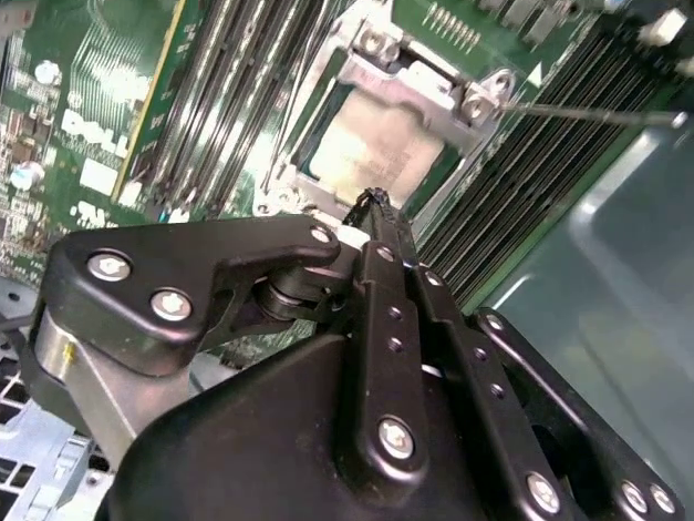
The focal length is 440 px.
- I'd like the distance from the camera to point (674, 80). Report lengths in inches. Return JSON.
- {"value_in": 6.2}
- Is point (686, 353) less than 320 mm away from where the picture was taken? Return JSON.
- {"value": true}
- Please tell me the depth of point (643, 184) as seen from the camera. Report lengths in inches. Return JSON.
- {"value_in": 6.9}
